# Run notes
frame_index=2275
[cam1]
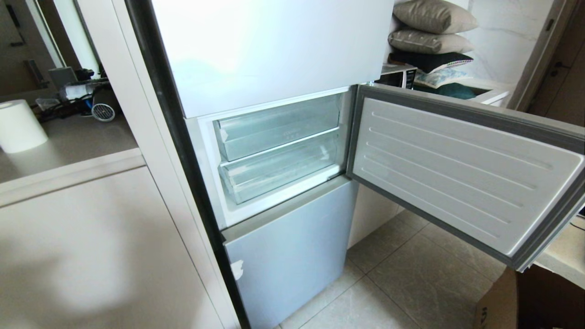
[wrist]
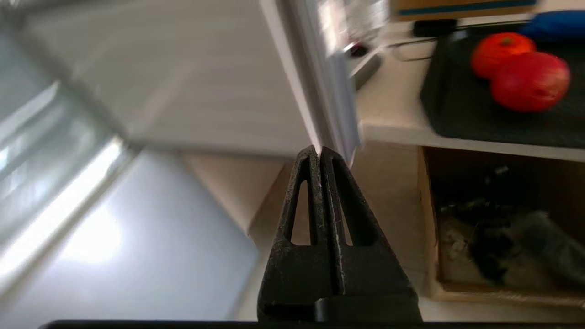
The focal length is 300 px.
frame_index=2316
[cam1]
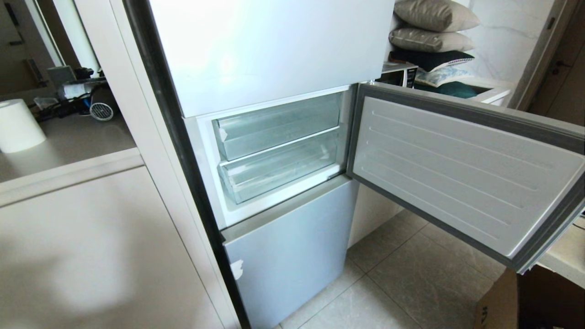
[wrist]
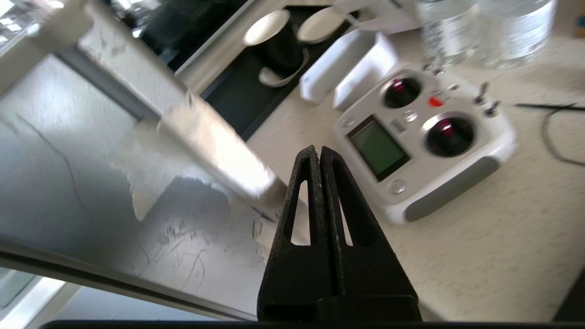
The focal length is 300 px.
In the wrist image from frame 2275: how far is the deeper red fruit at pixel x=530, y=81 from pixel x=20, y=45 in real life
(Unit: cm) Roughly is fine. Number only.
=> 89
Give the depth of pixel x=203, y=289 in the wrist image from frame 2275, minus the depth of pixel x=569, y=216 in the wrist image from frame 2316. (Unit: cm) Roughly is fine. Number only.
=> 76
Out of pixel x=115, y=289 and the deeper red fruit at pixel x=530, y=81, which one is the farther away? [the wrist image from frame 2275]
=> pixel x=115, y=289
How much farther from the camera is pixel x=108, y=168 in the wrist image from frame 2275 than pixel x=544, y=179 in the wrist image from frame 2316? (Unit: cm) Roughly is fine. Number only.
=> 45
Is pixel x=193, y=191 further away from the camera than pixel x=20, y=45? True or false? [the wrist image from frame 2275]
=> True
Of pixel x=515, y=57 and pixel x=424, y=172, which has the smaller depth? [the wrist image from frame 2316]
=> pixel x=424, y=172
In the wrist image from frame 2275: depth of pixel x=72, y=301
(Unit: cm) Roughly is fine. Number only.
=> 66
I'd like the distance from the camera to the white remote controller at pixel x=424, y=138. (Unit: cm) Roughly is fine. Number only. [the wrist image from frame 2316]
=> 33
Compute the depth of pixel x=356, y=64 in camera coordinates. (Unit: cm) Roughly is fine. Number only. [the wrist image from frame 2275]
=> 57
